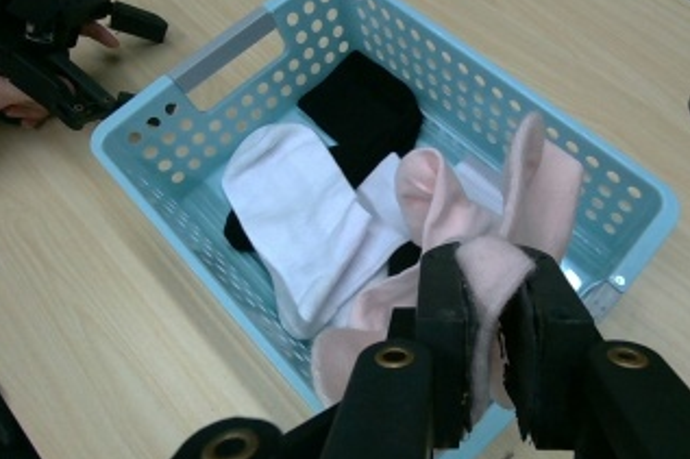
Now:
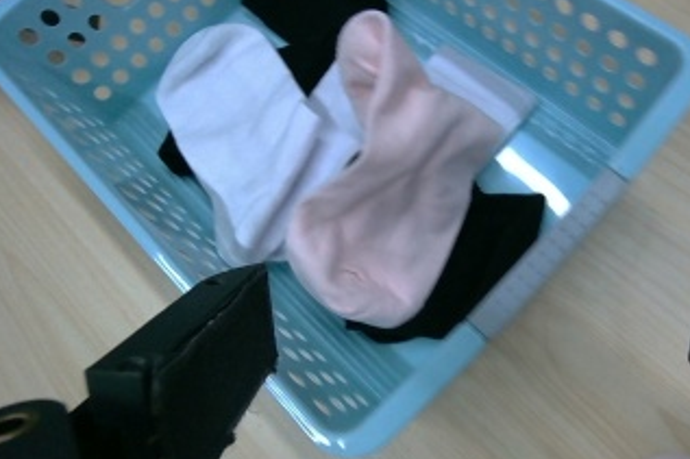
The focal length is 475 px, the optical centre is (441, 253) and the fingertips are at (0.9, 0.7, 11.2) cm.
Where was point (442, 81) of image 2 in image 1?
[468, 185]
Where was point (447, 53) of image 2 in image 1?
[471, 161]
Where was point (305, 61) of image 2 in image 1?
[355, 162]
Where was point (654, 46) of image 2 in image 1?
[640, 187]
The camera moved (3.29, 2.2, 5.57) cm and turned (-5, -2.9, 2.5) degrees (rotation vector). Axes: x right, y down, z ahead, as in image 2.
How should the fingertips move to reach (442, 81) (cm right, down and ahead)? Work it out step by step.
In image 1: (468, 185)
Lens distortion: small
Corrected for the turn = (468, 185) rotated by (5, 2.9, -2.5) degrees = (489, 140)
Shift in y = 140 − 81 = 59 px
Pixels from centre = 140 − 253 = -113 px
Depth = (focal length × move down − pixels from centre × move ahead) ÷ shift = (475 × 2.2 − (-113) × 5.57) ÷ 59 = (1045 − (-629.41)) ÷ 59 = 1674.41 ÷ 59 = 28.4 cm
Right of the camera = (x − centre x) × depth ÷ focal length = (442 − 441) × 28.4 ÷ 475 = 0.1 cm
Down from the camera = (y − centre y) × depth ÷ focal length = (81 − 253) × 28.4 ÷ 475 = -10.3 cm
Offset = (right, down, depth) − fingertips = (0.1, -10.3, 28.4) − (0.9, 0.7, 11.2) = (-0.8, -11.0, 17.2) cm
Would the fingertips close on that exact spot? no
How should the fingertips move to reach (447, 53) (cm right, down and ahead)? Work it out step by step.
In image 1: (471, 161)
Lens distortion: small
Corrected for the turn = (471, 161) rotated by (5, 2.9, -2.5) degrees = (491, 115)
Shift in y = 115 − 53 = 62 px
Pixels from centre = 115 − 253 = -138 px
Depth = (focal length × move down − pixels from centre × move ahead) ÷ shift = (475 × 2.2 − (-138) × 5.57) ÷ 62 = (1045 − (-768.66)) ÷ 62 = 1813.66 ÷ 62 = 29.3 cm
Right of the camera = (x − centre x) × depth ÷ focal length = (447 − 441) × 29.3 ÷ 475 = 0.4 cm
Down from the camera = (y − centre y) × depth ÷ focal length = (53 − 253) × 29.3 ÷ 475 = -12.3 cm
Offset = (right, down, depth) − fingertips = (0.4, -12.3, 29.3) − (0.9, 0.7, 11.2) = (-0.5, -13.0, 18.1) cm
Would the fingertips close on that exact spot? no
